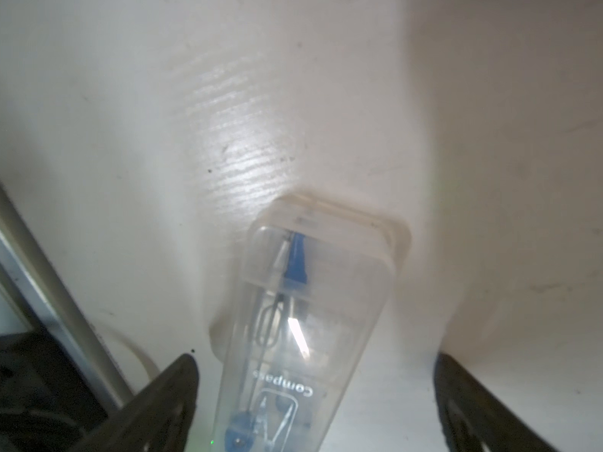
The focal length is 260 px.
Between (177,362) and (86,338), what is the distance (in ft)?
0.189

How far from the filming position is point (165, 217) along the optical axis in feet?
0.294

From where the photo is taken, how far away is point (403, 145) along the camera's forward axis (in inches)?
2.72

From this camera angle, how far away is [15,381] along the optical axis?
11.6 cm

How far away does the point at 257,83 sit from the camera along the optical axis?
6.9 cm

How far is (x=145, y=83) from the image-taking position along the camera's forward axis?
75 millimetres

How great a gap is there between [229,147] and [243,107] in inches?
0.45

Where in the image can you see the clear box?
[308,313]

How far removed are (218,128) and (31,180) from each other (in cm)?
7.1

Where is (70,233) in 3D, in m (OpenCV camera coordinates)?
(-0.084, 0.003, 0.098)

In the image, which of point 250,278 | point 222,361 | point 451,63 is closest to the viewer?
point 451,63

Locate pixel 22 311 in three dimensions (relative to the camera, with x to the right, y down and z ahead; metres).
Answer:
(-0.115, 0.033, 0.113)

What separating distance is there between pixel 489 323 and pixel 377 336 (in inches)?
1.48

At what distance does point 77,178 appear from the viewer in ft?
0.293

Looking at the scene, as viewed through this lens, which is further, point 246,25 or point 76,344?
point 76,344

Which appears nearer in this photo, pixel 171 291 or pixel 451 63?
pixel 451 63

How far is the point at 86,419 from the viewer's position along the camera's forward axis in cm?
12.5

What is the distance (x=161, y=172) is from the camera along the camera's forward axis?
8.4cm
